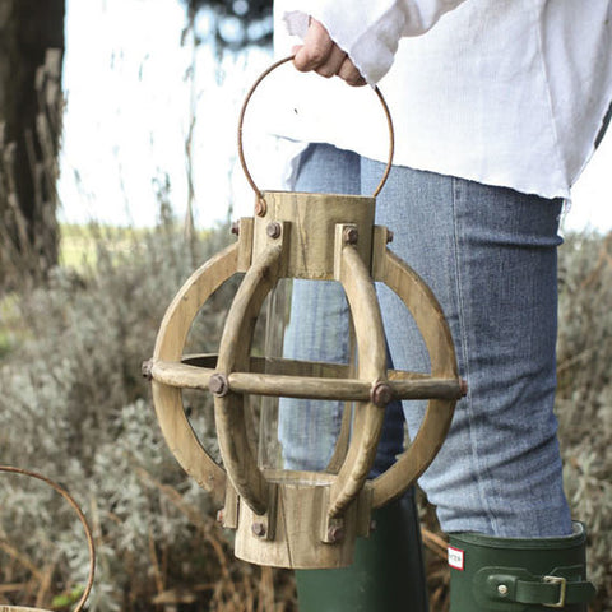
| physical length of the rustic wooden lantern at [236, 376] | 0.54 metres |
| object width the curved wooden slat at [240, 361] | 0.03 metres |
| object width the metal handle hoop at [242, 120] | 0.17 metres |
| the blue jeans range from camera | 1.68 metres |
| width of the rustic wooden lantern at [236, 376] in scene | 0.33 metres |
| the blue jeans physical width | 0.33 metres |
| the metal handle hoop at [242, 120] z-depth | 1.61 metres |
